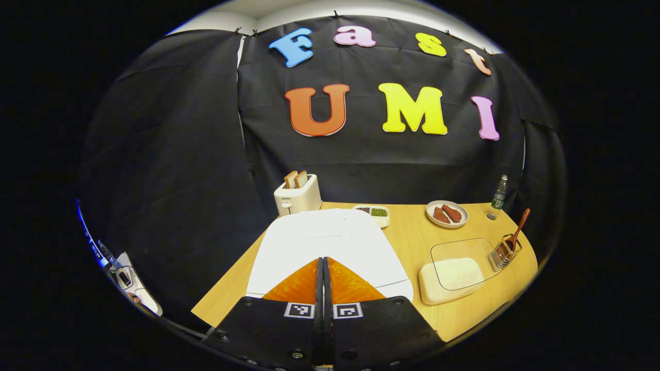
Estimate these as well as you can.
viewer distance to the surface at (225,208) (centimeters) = 69.5
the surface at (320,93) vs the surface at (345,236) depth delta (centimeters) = 41.8
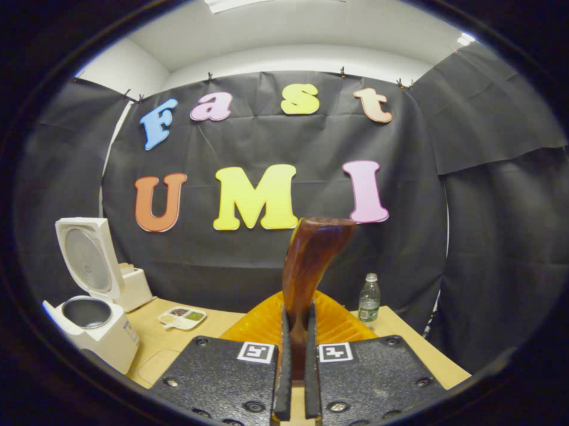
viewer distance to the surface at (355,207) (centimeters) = 70.8
